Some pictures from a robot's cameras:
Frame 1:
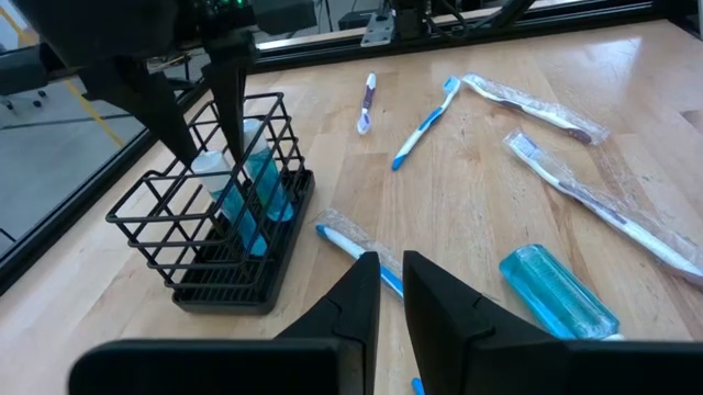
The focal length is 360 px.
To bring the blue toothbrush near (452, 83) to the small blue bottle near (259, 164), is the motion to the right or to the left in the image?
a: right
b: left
b
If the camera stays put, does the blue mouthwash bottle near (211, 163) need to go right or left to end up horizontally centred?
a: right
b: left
a
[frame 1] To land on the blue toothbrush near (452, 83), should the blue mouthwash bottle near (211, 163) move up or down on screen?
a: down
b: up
b
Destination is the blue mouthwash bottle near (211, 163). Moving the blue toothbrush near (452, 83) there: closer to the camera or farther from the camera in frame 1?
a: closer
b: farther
a
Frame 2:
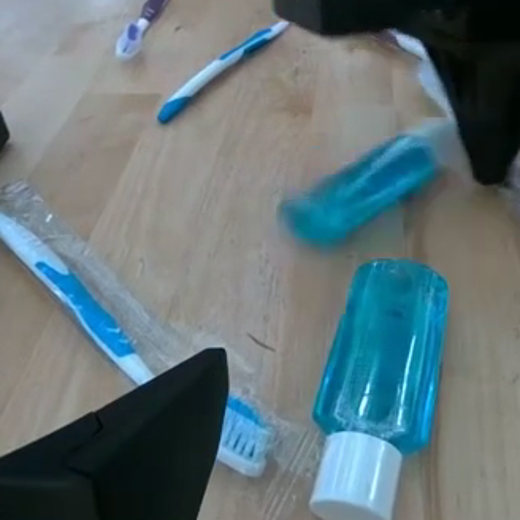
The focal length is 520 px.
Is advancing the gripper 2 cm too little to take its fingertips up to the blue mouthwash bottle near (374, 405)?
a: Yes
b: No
a
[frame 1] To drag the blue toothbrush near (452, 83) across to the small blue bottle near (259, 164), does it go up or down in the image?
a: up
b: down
b
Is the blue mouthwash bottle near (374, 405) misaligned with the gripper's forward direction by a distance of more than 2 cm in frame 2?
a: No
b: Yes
b
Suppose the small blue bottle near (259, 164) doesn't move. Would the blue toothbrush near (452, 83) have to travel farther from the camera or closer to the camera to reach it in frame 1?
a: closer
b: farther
a
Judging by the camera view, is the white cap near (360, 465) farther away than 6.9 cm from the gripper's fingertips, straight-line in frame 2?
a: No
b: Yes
a
